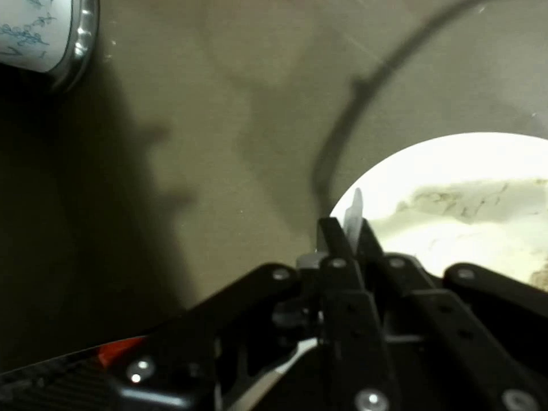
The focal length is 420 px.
Relative to the handle @ (354, 219), the spot at (69, 133) is further back by 0.361 m.
When the bowl @ (479, 153) and the spot at (132, 307) are compared by distance to the camera, the closer is the bowl @ (479, 153).
The segment joining the bowl @ (479, 153) and the handle @ (354, 219) has a length of 0.073 m.
Of the spot at (19, 63) and the spot at (0, 363), the more distant from the viewpoint is the spot at (19, 63).
The photo places the spot at (83, 256) at a depth of 0.502 m.
